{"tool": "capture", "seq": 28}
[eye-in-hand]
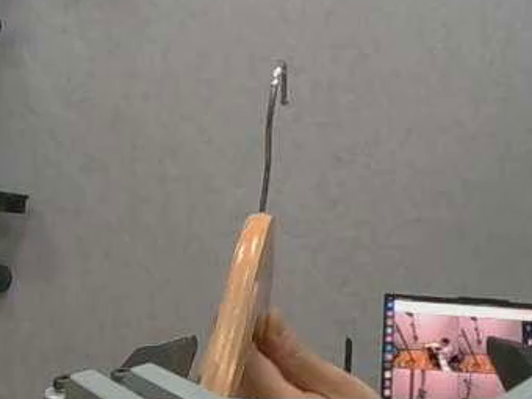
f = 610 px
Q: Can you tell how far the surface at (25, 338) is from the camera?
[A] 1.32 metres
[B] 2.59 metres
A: [A]
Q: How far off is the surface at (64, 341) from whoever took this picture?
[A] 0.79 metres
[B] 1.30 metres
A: [B]
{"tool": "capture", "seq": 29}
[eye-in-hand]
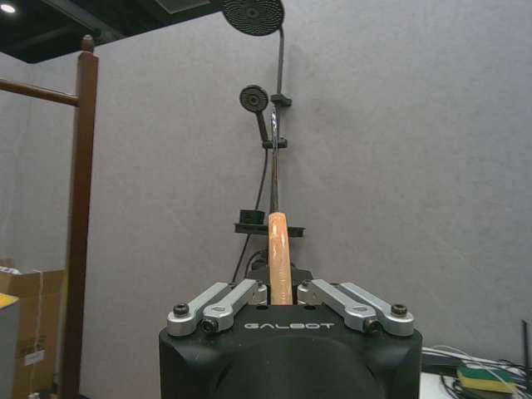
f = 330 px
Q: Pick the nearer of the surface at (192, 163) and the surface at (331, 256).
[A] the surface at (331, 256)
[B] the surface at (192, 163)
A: [A]
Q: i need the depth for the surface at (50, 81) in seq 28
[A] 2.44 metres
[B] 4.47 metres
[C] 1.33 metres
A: [C]
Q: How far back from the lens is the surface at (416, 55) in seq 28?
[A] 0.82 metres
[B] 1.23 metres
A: [B]
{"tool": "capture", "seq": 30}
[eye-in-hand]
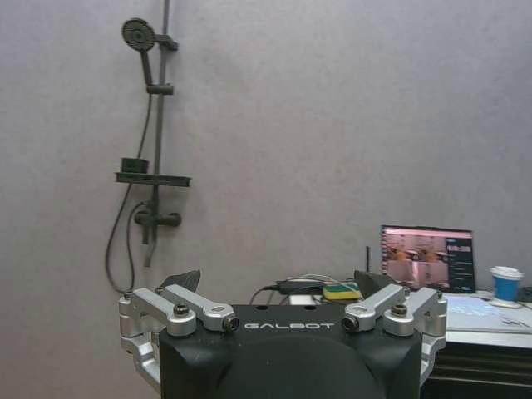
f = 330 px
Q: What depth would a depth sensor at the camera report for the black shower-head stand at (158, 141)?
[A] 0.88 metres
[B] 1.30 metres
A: [B]
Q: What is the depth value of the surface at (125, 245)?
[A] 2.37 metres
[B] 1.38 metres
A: [B]
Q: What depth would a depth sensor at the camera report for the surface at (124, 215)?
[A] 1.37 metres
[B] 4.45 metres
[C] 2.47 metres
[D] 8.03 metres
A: [A]
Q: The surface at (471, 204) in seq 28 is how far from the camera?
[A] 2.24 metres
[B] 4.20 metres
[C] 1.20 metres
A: [C]
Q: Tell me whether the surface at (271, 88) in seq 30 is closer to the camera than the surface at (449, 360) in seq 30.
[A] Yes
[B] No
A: [B]
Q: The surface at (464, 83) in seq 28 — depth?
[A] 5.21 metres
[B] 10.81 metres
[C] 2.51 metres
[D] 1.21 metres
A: [D]
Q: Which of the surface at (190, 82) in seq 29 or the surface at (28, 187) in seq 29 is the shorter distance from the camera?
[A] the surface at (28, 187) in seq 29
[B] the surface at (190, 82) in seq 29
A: [B]
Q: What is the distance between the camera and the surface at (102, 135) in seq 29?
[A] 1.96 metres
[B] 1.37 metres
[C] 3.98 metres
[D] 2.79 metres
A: [A]
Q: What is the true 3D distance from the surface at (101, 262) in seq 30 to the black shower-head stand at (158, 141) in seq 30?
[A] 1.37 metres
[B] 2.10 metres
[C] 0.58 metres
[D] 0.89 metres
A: [C]
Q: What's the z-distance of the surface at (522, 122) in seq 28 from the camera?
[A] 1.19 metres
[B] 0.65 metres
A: [A]
